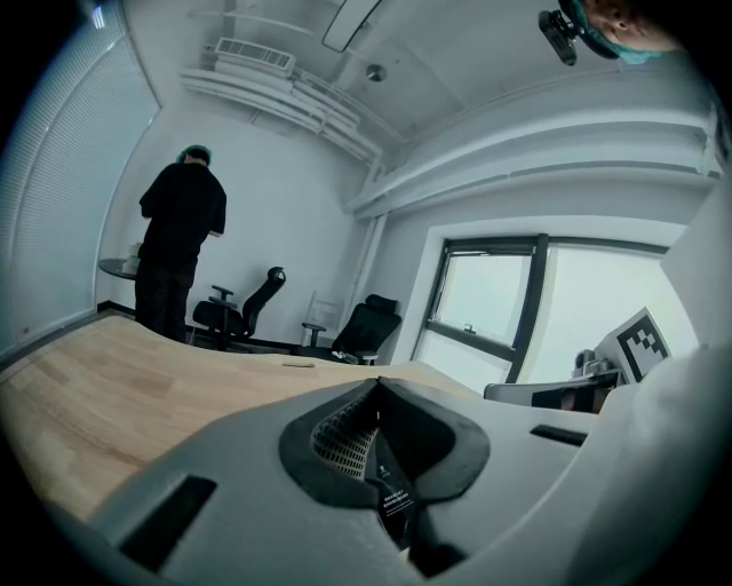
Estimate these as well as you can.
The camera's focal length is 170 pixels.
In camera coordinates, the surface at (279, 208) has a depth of 1800 millimetres.
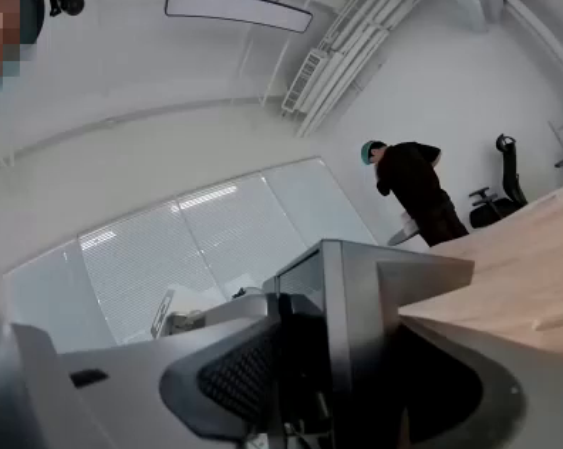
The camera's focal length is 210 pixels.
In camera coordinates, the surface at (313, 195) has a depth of 2995 millimetres.
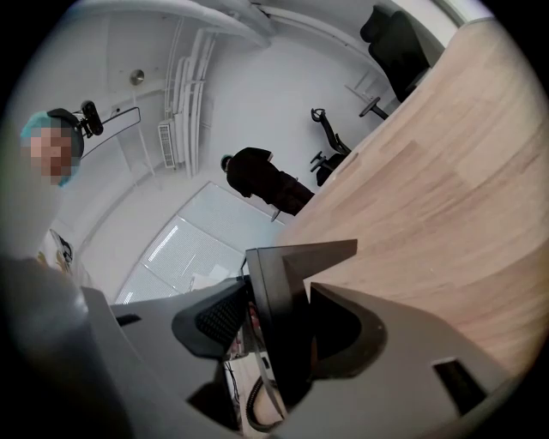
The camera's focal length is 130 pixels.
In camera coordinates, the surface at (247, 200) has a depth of 2911 millimetres.
